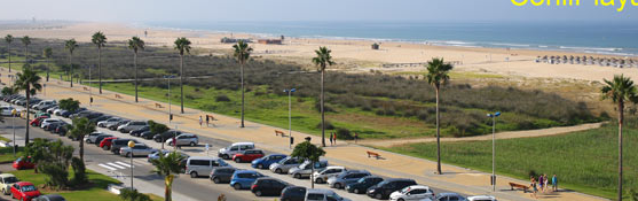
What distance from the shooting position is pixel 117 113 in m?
77.0

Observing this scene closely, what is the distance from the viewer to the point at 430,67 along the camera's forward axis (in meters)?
48.6

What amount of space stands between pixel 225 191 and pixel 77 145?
2164cm

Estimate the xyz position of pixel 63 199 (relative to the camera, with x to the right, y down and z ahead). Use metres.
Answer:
(-13.20, 5.09, 34.43)

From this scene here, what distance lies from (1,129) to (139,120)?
44.0ft

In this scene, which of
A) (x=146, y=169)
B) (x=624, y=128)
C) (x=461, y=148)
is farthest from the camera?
(x=624, y=128)

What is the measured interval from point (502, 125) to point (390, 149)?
21593 millimetres

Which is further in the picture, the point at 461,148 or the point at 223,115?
the point at 223,115

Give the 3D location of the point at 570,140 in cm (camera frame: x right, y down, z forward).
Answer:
(2407, 383, 6317)

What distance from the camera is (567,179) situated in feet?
153

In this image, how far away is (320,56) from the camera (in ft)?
192

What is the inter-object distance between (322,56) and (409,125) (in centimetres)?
1931

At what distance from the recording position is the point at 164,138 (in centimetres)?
5862

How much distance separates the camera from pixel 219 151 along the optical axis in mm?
53913

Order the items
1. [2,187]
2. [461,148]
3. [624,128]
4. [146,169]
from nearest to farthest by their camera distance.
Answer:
[2,187]
[146,169]
[461,148]
[624,128]

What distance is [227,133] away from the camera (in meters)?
64.9

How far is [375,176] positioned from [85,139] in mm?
29150

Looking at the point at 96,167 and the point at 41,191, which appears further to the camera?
the point at 96,167

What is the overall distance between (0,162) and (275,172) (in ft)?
65.7

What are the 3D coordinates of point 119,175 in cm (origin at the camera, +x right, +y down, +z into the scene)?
(-1345, 503, 4493)

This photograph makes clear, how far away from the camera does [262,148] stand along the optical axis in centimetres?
5673

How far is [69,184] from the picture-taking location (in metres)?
40.1

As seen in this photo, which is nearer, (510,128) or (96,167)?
(96,167)
